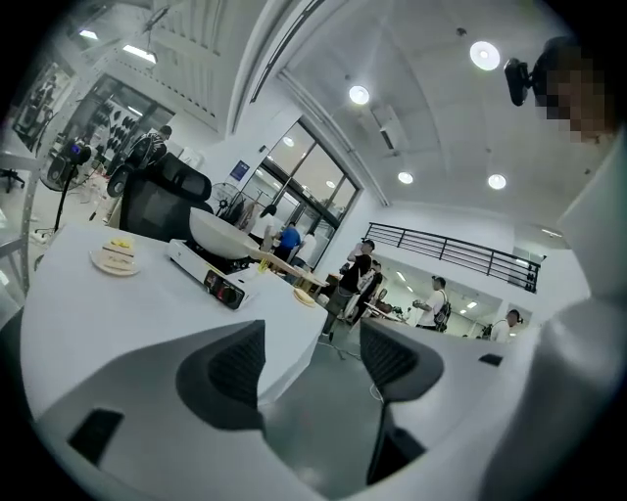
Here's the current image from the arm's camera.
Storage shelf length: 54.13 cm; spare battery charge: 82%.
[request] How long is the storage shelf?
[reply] The storage shelf is 54.13 cm long.
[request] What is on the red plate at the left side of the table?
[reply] The plate is white, not red, and it holds what looks like a slice of cake.
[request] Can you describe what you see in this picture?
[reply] Your two dark gripper fingers are in front of a white table holding a plate of food, a pale pan-like bowl and a phone-like device, in a bright, high-ceilinged room with several people in the background.
[request] What distance is pixel (286, 180) from the camera at? Answer in meters.
[reply] 4.04 m
[request] Seen from the camera, which is farther off, the point near (212, 277) or pixel (230, 180)?
[reply] pixel (230, 180)
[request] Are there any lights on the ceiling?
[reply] Yes, several.
